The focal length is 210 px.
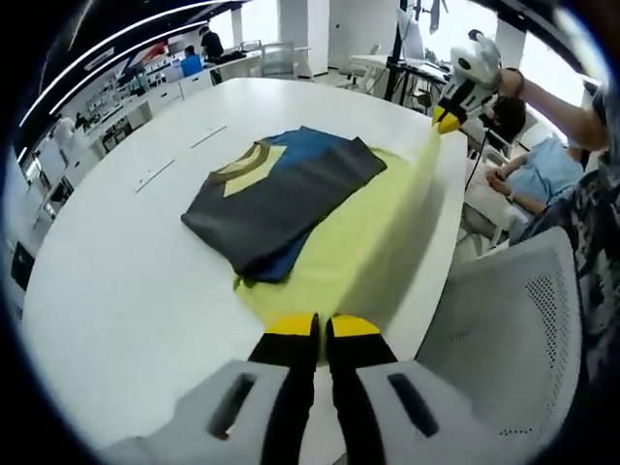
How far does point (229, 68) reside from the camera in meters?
2.320

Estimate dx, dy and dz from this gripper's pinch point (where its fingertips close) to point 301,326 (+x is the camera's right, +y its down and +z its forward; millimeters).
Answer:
(-6, 0, -28)

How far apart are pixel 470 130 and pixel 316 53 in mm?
3674

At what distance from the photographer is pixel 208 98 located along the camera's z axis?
0.664m

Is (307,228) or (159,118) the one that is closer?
(307,228)

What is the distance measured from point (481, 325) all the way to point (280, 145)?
0.438m

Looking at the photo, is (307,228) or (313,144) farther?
(313,144)

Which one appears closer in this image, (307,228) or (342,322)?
(342,322)

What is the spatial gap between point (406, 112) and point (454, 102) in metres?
0.339

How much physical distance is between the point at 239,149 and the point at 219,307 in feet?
1.059

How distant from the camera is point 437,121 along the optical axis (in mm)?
266

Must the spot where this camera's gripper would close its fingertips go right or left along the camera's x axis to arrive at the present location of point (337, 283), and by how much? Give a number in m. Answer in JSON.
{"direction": "right", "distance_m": 0.024}

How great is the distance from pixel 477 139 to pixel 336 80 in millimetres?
3219

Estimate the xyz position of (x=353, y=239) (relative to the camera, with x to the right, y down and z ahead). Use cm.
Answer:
(4.4, 1.4, 26.1)

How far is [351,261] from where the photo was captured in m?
0.243

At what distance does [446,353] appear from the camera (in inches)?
6.40

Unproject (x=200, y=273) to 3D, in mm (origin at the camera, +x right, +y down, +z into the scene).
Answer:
(-156, 59, 231)

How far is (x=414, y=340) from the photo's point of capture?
0.611ft

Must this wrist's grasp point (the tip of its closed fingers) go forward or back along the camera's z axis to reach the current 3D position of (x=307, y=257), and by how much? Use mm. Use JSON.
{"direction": "forward", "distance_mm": 121}

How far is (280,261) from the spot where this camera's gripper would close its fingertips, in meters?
0.122

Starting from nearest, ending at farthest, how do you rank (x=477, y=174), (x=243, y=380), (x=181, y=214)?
(x=243, y=380), (x=181, y=214), (x=477, y=174)

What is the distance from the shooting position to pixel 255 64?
218.2 cm

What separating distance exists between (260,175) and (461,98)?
37.8cm

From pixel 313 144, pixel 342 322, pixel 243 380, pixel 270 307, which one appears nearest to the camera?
pixel 243 380

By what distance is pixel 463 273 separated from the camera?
0.742ft

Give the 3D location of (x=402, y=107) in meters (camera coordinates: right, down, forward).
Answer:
(0.285, -0.416, 0.569)

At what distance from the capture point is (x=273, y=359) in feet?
0.222
